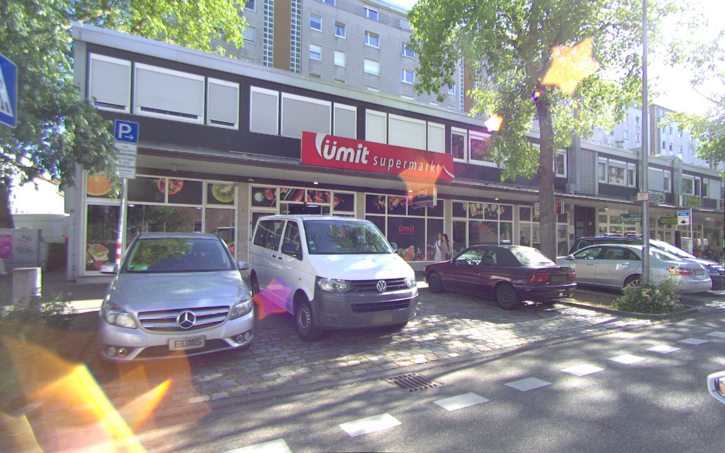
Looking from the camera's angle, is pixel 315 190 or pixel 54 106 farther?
pixel 315 190

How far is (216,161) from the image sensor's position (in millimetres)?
10530

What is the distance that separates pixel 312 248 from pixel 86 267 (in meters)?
8.70

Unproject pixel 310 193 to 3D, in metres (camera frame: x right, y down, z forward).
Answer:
(-2.06, -1.30, 14.08)

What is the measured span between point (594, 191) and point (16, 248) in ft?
93.3

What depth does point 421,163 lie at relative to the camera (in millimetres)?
13968

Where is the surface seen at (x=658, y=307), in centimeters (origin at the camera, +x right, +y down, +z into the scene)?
(647, 166, 821)

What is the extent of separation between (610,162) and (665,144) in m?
59.8

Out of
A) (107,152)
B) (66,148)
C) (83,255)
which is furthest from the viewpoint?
(83,255)

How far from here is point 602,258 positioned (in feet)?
37.1

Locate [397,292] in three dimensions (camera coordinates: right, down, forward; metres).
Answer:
(0.48, 0.93, 5.68)

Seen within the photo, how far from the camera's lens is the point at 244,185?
42.3 ft

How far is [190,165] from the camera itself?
1103 cm

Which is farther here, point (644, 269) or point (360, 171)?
point (360, 171)

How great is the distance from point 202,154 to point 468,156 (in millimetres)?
15378

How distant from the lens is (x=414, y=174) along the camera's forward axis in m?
13.8

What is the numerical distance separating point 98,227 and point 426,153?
1200cm

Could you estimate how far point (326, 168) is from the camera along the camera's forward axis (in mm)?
12016

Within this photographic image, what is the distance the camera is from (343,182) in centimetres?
1438

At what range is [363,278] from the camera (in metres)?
5.46

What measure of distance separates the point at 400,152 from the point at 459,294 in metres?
5.68

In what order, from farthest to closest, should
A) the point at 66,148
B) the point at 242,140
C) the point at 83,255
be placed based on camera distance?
1. the point at 242,140
2. the point at 83,255
3. the point at 66,148

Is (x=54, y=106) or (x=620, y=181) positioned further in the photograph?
(x=620, y=181)
